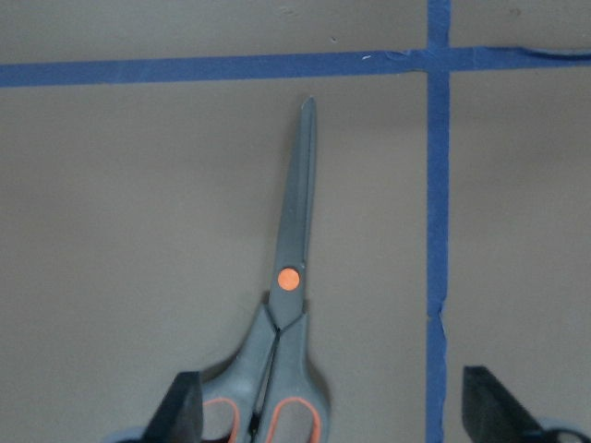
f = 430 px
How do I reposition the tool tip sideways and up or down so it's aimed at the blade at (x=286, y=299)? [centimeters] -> 1.7 cm left and 1.8 cm up, roughly.
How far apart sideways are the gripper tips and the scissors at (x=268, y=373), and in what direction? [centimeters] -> Probably 2.6 cm left.
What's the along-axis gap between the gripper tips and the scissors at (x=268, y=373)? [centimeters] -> I'd say 4.1 cm.
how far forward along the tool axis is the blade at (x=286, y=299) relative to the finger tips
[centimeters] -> 4.2 cm more.
